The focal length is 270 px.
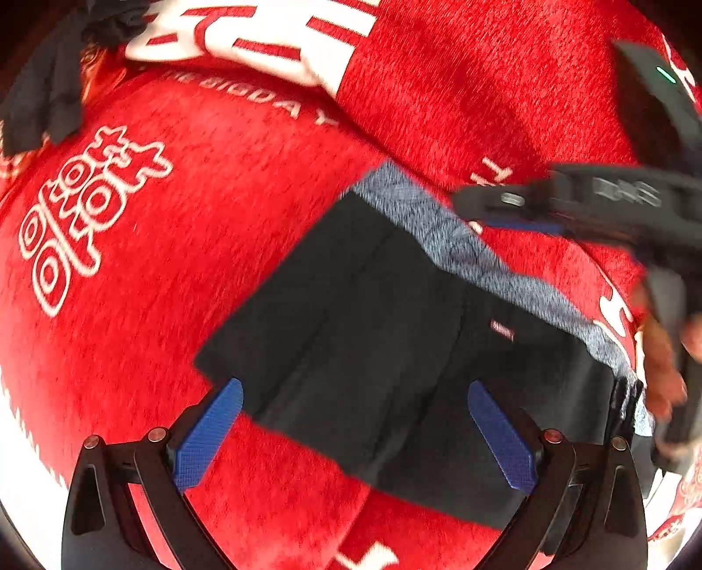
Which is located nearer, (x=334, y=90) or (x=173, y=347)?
(x=173, y=347)

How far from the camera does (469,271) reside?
0.608 ft

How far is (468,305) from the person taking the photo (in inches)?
6.97

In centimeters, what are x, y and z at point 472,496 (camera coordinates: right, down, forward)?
(8.0, 13.0, 12.8)

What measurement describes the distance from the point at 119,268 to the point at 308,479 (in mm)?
183

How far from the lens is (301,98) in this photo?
0.754ft

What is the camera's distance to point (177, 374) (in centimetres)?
12.9

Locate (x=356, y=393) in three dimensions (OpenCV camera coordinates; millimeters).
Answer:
(3, 53, 145)

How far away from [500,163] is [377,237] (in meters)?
0.180

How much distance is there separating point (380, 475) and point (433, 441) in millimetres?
38

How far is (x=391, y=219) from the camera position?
0.184 metres

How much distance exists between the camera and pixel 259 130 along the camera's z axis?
20.1cm

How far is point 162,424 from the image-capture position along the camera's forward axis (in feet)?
0.381

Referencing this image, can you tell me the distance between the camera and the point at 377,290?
0.168 m

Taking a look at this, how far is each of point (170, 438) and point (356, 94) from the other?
261mm

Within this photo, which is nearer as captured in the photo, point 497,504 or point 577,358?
point 497,504

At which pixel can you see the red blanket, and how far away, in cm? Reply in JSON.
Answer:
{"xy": [144, 307], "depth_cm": 13.2}

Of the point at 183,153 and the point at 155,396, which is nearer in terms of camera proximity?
the point at 155,396
